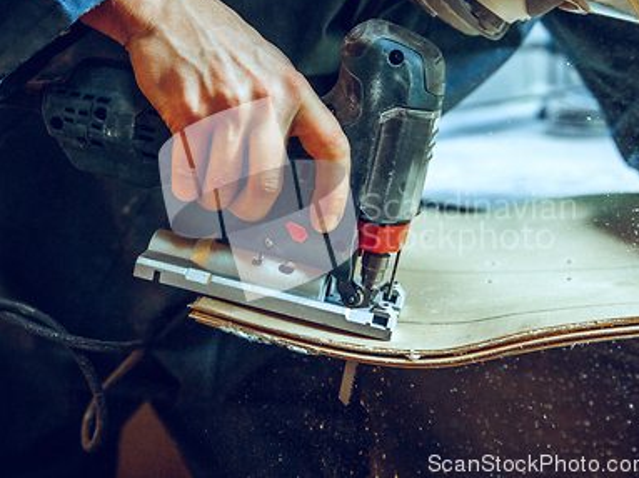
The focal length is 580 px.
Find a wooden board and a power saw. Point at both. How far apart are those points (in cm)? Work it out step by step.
Wooden board: at (538, 283), depth ≈ 41.1 cm
Power saw: at (287, 234), depth ≈ 37.4 cm
Difference in the image plane ≈ 17.6 cm
Depth difference = 41.1 - 37.4 = 3.7 cm
Distance = √(difference in the image plane² + depth difference²) = √(17.6² + 3.7²) = 18.0 cm
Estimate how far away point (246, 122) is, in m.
0.311
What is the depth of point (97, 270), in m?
0.435
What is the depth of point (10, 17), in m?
0.306
